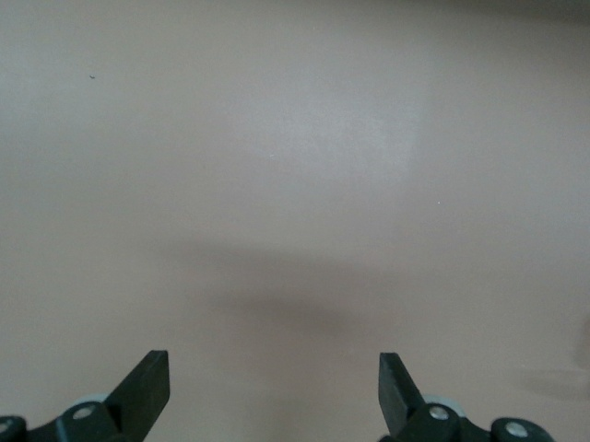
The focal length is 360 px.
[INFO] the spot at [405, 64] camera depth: 538 mm
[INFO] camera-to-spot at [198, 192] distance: 576 mm
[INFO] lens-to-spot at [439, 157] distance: 553 mm
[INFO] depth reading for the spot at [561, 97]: 534 mm
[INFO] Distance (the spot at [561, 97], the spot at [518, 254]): 247 mm
